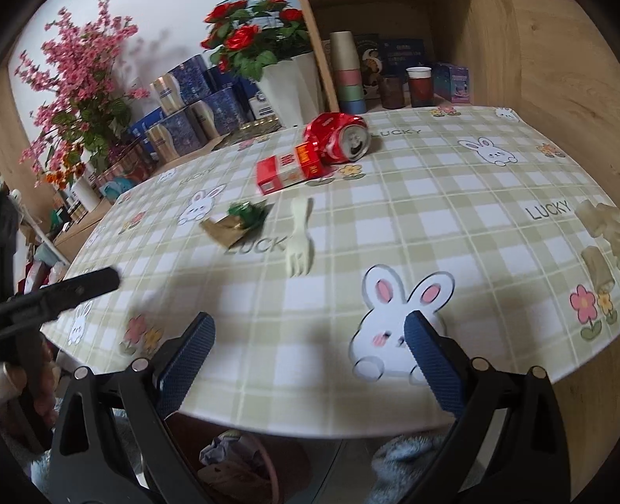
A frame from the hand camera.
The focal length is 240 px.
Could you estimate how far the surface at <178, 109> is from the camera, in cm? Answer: I'd say 65.8 cm.
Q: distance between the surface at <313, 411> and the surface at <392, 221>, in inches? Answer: Best guess: 7.2 in.
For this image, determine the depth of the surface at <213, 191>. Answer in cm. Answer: Roughly 37.9 cm.
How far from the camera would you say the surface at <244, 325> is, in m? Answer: Its depth is about 0.191 m.
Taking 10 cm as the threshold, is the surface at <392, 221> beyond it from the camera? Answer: yes
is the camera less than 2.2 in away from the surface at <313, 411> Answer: no
